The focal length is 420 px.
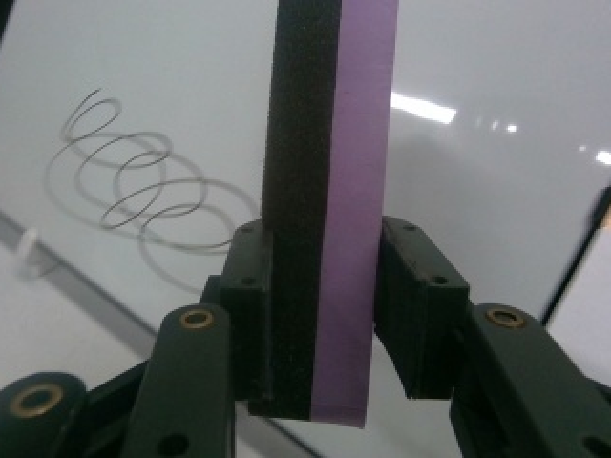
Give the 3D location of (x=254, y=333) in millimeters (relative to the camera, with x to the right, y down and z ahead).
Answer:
(-9, 19, 75)

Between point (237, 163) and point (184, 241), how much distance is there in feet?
0.17

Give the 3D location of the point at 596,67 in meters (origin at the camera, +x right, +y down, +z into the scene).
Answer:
(0.104, -0.058, 0.151)

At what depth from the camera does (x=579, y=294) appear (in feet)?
0.99

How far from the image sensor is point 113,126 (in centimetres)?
25.0

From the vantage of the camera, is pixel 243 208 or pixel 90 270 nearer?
pixel 243 208

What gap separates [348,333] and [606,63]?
0.14 meters

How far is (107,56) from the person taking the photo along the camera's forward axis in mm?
257

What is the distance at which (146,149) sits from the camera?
0.24 meters

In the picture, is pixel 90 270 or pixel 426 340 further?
pixel 90 270

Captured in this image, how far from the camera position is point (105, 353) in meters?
0.24

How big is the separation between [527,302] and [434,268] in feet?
0.31

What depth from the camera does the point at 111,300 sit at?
0.24m

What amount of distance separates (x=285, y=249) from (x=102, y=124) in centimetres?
21.3

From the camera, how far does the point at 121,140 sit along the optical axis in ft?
0.81

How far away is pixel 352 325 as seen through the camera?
0.10 m

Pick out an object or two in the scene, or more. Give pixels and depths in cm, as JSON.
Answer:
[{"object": "eraser", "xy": [327, 191], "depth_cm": 9.5}, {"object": "scribble", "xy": [142, 182], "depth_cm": 23.7}]
